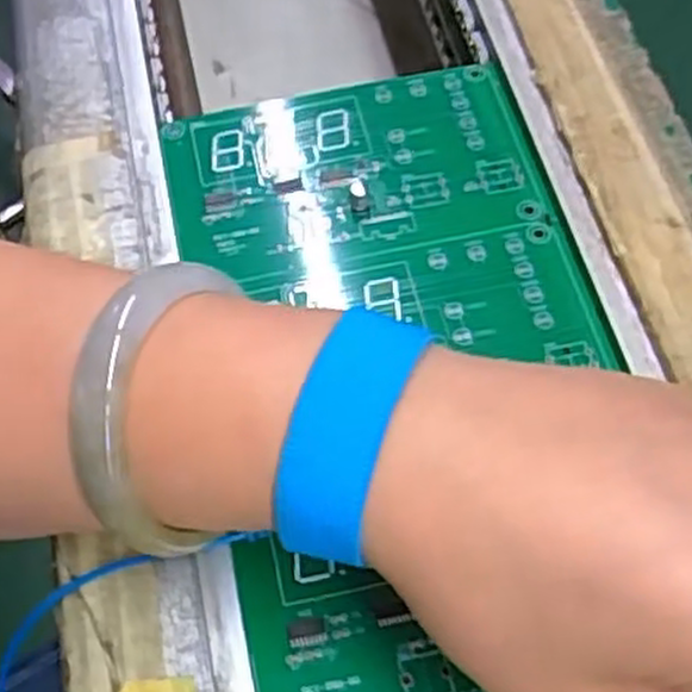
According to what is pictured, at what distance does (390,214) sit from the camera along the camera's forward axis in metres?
0.31

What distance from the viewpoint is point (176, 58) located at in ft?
1.57

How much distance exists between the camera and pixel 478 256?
0.986ft

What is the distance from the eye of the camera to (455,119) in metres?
0.33

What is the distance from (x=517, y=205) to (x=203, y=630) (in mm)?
173

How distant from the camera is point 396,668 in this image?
0.752 ft

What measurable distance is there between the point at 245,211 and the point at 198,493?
137mm

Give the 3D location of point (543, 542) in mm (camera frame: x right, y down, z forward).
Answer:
(37, 37, 167)

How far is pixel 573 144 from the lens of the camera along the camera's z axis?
0.32m

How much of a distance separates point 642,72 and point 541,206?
0.06m

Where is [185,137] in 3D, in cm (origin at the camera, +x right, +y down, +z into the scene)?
(-5.7, -7.3, 33.4)

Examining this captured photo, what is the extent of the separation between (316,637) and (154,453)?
7.5cm

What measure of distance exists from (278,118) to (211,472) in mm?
174

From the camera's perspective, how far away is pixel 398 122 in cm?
33.3

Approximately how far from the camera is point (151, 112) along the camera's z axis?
1.130ft

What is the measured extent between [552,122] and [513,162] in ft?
0.06

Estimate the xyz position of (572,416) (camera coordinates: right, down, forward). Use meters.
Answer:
(0.045, 0.014, 0.181)

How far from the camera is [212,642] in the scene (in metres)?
0.23
